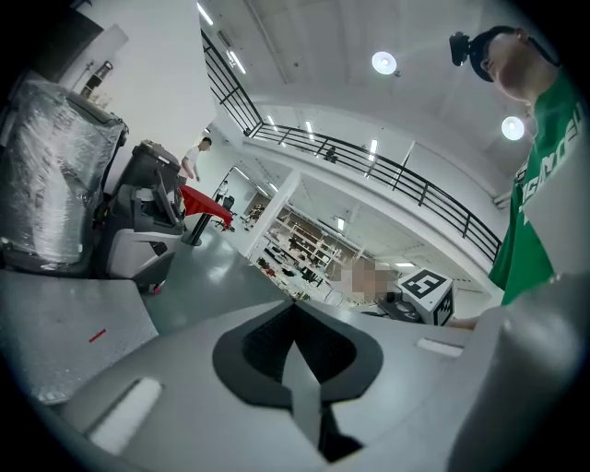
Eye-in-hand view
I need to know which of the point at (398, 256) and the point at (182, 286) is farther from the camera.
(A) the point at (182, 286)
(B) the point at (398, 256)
(B) the point at (398, 256)
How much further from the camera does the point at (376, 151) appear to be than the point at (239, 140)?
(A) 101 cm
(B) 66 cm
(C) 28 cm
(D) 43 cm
(A) 101 cm
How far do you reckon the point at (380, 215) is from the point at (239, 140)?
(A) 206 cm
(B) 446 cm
(B) 446 cm
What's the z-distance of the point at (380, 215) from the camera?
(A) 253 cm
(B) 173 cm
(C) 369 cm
(A) 253 cm
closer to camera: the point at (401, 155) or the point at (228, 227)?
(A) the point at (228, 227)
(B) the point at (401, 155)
(A) the point at (228, 227)
